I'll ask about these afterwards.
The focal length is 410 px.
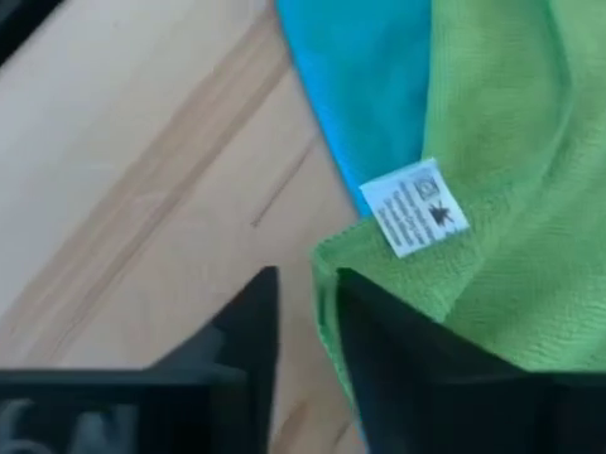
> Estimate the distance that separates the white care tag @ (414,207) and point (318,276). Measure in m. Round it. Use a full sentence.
The distance from the white care tag @ (414,207) to point (318,276) is 0.04 m.
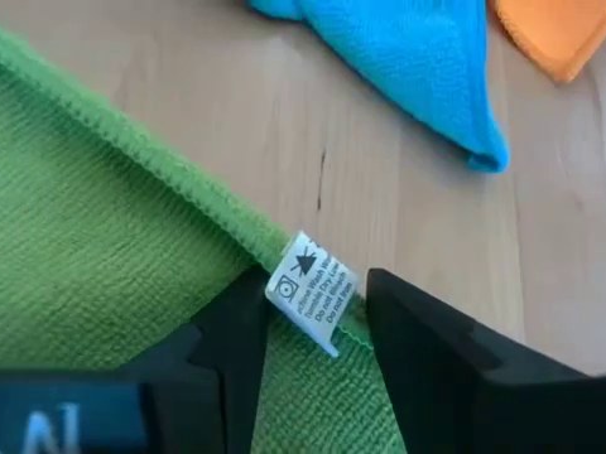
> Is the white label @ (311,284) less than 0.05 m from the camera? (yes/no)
no
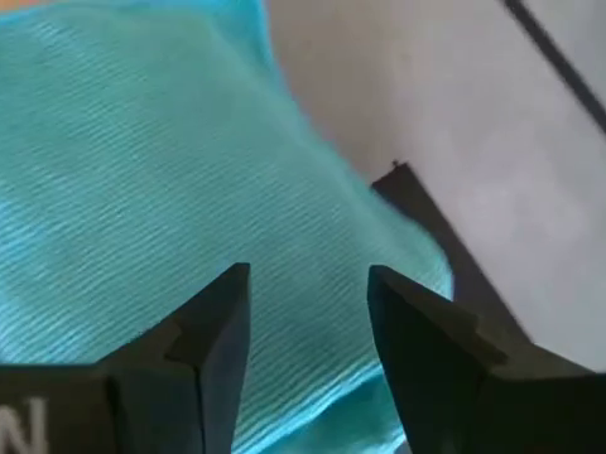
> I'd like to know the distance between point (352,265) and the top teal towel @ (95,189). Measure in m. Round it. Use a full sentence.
The vector from point (352,265) to the top teal towel @ (95,189) has a length of 0.09 m.
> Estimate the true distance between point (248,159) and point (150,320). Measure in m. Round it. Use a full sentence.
The actual distance between point (248,159) and point (150,320) is close to 0.06 m.
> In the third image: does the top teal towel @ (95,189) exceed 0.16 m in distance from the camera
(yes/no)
no
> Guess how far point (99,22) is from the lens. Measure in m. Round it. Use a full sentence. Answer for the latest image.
The distance from the camera to point (99,22) is 0.14 m.
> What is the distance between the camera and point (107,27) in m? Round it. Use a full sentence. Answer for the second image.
Measured from the camera, point (107,27) is 0.12 m away.
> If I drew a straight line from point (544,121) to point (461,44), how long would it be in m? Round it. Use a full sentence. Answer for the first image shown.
As the crow flies, point (544,121) to point (461,44) is 0.04 m.
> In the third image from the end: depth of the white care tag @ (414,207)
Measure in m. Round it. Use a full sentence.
The distance between the lens and the white care tag @ (414,207) is 0.14 m.
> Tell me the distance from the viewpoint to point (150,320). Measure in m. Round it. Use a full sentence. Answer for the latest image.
The distance from the camera to point (150,320) is 0.12 m.
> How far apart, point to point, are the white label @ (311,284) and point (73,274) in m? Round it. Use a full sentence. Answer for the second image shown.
The 3D distance between the white label @ (311,284) and point (73,274) comes to 0.06 m.
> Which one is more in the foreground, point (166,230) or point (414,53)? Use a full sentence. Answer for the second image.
Weighing point (166,230) against point (414,53) for camera distance, the nearer is point (166,230).
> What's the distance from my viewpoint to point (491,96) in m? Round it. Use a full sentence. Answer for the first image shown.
Point (491,96) sits 0.15 m from the camera.
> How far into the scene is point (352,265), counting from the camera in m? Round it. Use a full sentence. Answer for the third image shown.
From where the picture was taken, point (352,265) is about 0.14 m away.
